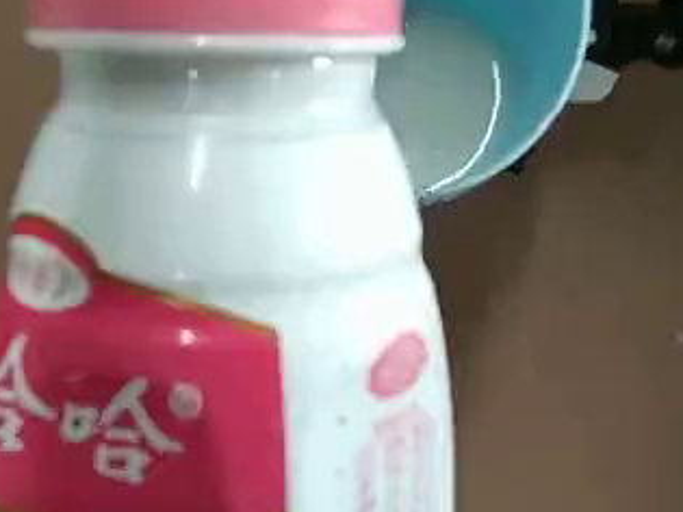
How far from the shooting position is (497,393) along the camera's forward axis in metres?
0.255

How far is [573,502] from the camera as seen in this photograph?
251 mm

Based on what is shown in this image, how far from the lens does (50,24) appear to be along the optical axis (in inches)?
3.22

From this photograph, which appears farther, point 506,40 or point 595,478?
point 595,478

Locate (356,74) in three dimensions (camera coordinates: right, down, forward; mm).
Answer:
(2, -19, 87)

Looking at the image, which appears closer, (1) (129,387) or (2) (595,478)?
(1) (129,387)

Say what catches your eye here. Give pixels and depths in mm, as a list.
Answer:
- bottle [215,315]: 77 mm

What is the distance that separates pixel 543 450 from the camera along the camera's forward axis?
253mm

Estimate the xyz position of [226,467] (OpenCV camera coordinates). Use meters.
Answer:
(-0.011, 0.020, 0.078)

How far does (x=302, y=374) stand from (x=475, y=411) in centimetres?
18.4

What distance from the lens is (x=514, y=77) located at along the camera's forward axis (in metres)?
0.202

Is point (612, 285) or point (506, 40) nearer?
point (506, 40)

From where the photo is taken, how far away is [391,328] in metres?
0.087

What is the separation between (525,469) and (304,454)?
18.7 cm

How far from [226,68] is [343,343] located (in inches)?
1.13

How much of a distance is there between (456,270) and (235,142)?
0.608 ft

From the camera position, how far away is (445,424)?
0.323 ft

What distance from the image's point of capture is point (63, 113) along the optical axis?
0.277 ft
